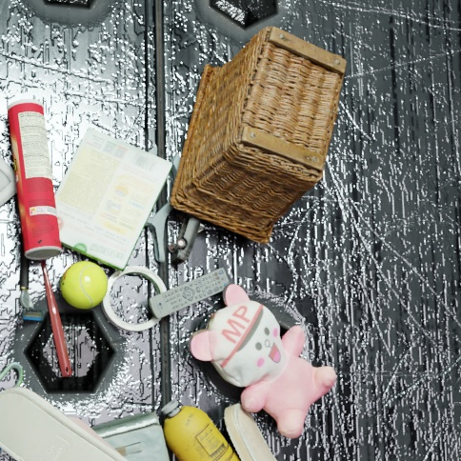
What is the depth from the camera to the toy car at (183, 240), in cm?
125.7
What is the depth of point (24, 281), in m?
1.193
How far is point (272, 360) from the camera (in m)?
1.198
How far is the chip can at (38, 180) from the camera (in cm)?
118.9
